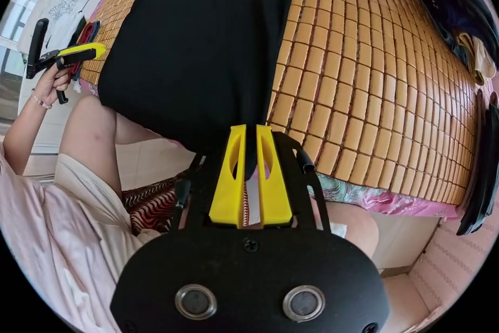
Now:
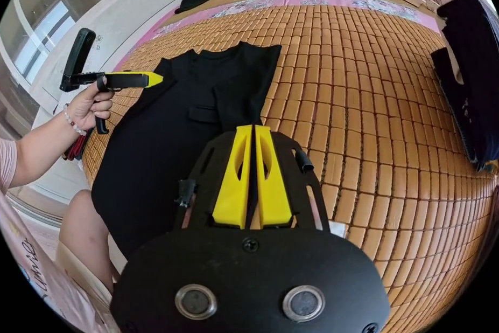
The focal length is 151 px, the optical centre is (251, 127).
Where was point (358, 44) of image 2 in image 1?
out of view
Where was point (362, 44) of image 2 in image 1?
out of view
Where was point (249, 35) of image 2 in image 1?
out of view
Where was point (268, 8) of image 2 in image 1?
out of view
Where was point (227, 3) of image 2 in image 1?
out of view
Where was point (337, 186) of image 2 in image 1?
[344, 2]
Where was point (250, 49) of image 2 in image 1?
out of view
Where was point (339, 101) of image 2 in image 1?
out of view
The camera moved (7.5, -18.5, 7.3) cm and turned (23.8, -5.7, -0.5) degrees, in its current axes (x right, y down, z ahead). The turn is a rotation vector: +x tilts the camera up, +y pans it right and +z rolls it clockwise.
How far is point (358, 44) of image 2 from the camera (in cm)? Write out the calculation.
In image 1: out of view, so can't triangulate
Estimated depth ≈ 24.0 cm
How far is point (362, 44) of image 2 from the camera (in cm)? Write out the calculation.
In image 1: out of view, so can't triangulate
Estimated depth ≈ 23.7 cm
